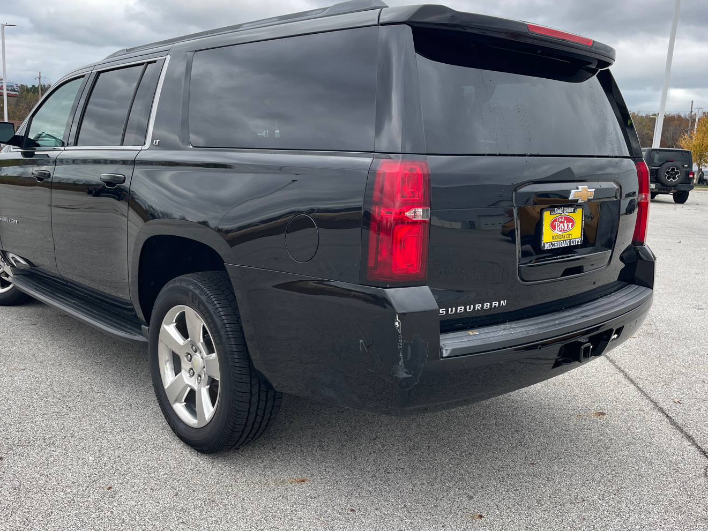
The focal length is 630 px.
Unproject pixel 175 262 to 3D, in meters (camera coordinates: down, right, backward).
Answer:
(-0.01, -0.91, -3.19)

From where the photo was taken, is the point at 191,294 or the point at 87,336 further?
the point at 87,336

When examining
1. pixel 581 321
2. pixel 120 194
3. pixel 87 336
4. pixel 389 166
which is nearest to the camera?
pixel 389 166

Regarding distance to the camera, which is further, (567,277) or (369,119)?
(567,277)

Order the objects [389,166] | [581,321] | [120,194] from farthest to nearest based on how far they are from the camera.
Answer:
[120,194]
[581,321]
[389,166]

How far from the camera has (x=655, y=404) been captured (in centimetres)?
360

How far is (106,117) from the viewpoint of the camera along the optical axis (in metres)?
3.64

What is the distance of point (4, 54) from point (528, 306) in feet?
192

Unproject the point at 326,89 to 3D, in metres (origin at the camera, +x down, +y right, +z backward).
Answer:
(-0.68, -0.11, -2.40)

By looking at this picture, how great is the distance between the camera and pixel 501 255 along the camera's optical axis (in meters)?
2.33

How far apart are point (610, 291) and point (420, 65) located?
4.83 feet

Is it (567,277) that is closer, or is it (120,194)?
(567,277)

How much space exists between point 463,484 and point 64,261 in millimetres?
2729

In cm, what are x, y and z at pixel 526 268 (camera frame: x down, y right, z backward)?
(1, 67, -243)

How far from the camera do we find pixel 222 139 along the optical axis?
279 centimetres

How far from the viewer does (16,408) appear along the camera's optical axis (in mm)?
3248

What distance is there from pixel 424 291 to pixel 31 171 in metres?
3.19

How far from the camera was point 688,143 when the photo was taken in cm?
6983

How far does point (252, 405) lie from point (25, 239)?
258 centimetres

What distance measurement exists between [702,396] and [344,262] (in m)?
2.74

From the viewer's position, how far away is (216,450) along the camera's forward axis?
2.77 meters

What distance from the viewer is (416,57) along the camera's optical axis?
7.37 ft

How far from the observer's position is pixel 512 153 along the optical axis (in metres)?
2.41
